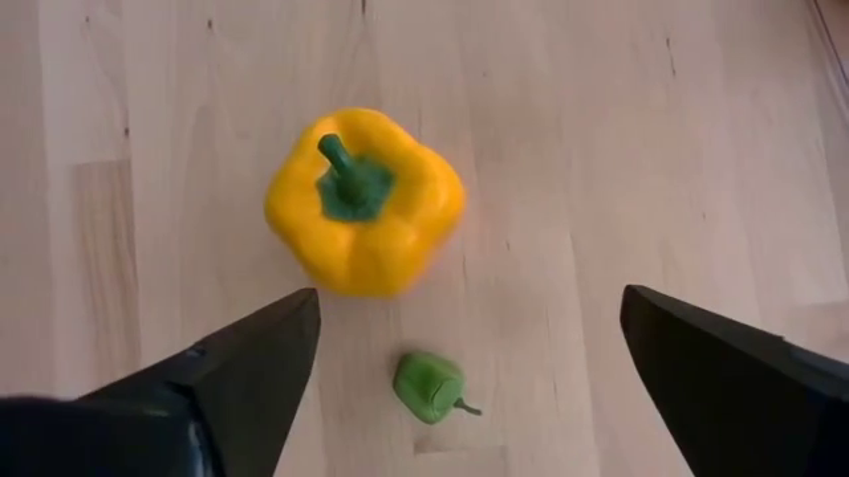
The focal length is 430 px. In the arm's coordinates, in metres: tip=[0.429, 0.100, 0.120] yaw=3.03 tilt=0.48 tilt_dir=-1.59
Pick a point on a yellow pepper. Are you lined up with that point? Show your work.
Yellow pepper: pixel (365, 199)
Where the gripper would land: (455, 301)
Offset right in the image: about -0.033 m
Offset up in the image: about 0.039 m
Image right, in the arm's axes = (cos(yaw), sin(yaw)) = (cos(3.03), sin(3.03)) = (-0.994, 0.111)
Image up, in the arm's axes = (-sin(yaw), cos(yaw)) = (-0.111, -0.994)
Move = offset right * image right + offset up * image up = -0.033 * (-0.994, 0.111) + 0.039 * (-0.111, -0.994) = (0.028, -0.042) m
Goal = tip + move = (0.429, 0.100) + (0.028, -0.042) = (0.457, 0.058) m
Distance to move = sqrt(0.028^2 + (-0.042)^2) = 0.050 m
Lined up (within 0.02 m)? 0.050 >= 0.02, so no
